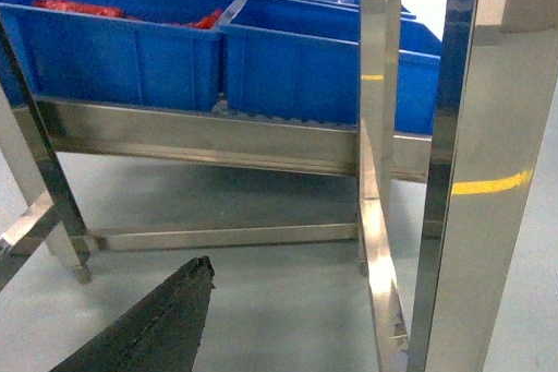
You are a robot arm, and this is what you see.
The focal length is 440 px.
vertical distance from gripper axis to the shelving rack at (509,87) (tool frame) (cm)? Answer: 1.1 cm up.
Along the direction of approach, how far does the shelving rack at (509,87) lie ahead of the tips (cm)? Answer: 9.5 cm.
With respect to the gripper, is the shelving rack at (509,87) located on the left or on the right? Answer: Right.
